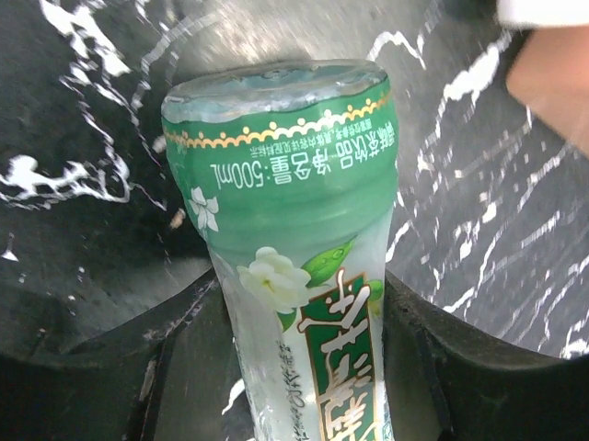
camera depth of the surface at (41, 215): 5 inches.
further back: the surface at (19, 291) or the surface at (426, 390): The surface at (19, 291).
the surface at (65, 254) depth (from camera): 6 inches.
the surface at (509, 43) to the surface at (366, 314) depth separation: 2 inches.
